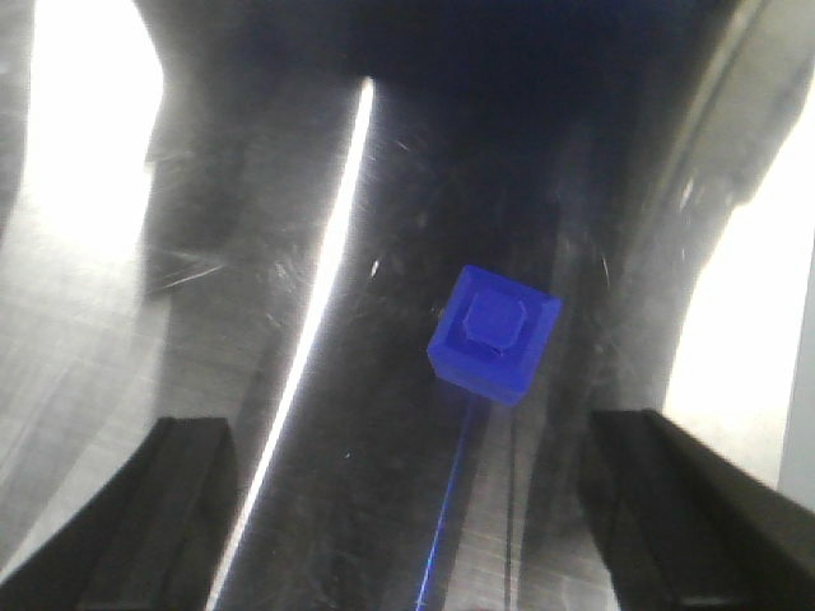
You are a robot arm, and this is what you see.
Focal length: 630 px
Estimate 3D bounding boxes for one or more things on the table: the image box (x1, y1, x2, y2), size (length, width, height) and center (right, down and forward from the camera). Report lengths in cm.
1. blue cube: [428, 266, 562, 405]; [4.7, 4.5, 6.4]; [3.9, 1.8, 29.3] cm

